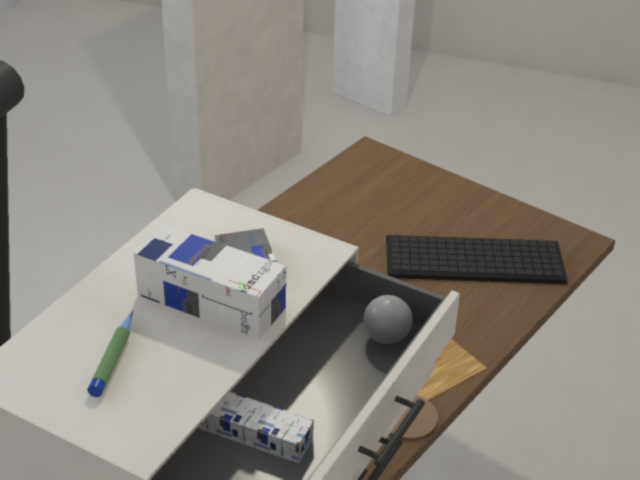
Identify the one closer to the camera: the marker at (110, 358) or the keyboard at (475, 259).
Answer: The marker
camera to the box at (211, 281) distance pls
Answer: 1.33 m
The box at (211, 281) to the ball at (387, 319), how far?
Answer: 0.25 m
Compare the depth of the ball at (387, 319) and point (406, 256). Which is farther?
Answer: Point (406, 256)
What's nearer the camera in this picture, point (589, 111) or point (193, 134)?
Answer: Point (193, 134)
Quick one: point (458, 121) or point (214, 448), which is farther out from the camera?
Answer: Point (458, 121)
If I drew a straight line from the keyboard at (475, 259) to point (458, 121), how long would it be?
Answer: 2.26 m
